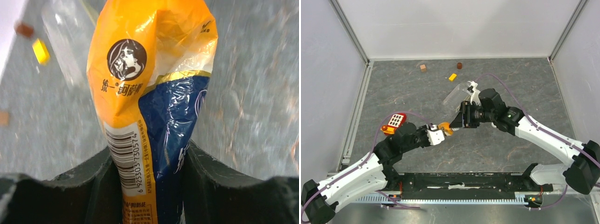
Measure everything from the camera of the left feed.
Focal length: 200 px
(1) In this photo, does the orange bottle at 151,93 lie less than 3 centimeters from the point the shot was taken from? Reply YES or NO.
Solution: NO.
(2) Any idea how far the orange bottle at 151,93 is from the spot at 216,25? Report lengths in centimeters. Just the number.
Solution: 23.9
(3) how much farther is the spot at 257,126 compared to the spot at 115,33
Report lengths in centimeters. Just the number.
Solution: 16.5
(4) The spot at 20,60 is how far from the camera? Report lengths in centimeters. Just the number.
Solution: 50.6
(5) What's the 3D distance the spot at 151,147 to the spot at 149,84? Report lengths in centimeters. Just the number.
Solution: 2.5
